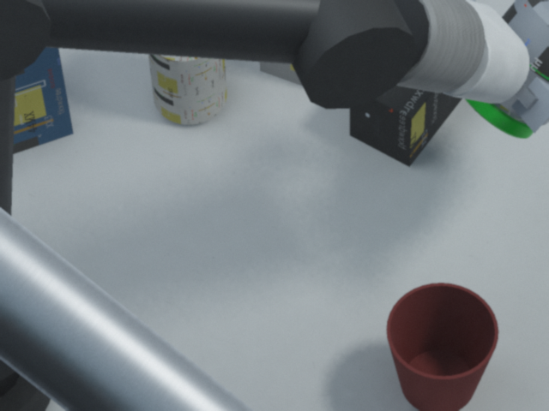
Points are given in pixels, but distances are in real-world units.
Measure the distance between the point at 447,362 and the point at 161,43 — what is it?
494 mm

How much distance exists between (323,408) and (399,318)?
10.4cm

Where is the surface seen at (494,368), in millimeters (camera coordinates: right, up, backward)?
(186, -138, -1808)

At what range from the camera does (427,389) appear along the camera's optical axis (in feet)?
5.68

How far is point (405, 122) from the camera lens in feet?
6.15

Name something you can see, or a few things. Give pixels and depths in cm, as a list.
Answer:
- cup (441,344): 180.9 cm

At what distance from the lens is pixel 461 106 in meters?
1.96

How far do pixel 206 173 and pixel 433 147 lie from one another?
0.21 metres

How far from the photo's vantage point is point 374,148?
1.94 m

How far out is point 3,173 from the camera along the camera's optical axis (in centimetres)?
153.2

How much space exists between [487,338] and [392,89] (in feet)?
0.84

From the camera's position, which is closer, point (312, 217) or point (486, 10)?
point (486, 10)

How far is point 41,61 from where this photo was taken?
1.85 m

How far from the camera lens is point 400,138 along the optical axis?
1.90m

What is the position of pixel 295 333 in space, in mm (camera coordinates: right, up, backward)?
(18, -110, -1832)

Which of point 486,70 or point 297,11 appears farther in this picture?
point 486,70

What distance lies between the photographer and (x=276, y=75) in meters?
1.98
